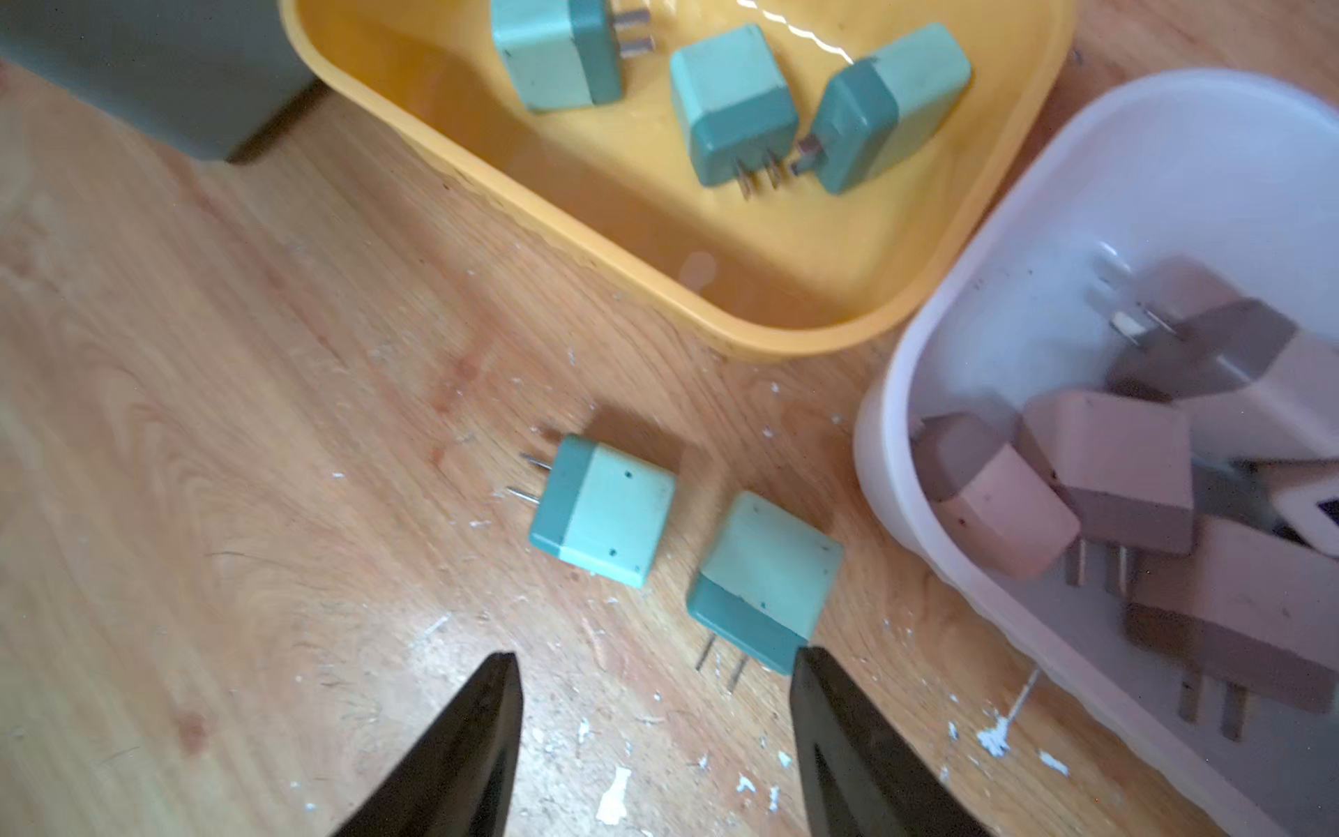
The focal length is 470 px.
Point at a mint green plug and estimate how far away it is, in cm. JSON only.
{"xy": [604, 510], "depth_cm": 16.7}
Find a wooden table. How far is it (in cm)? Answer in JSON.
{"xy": [217, 363], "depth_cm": 21.7}
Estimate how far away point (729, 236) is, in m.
0.205
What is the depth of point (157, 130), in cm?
20.1
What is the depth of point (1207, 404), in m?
0.156
